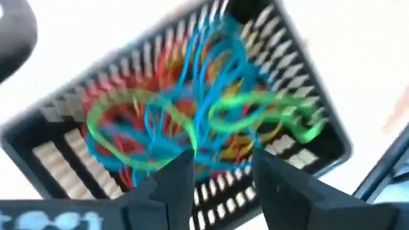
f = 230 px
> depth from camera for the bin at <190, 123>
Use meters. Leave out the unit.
0.145
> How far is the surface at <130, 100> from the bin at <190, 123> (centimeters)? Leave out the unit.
4.1
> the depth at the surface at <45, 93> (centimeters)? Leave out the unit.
15.3
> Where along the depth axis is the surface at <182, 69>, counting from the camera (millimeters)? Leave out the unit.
143
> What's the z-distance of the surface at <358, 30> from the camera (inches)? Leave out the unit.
6.4
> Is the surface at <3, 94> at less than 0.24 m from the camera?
yep
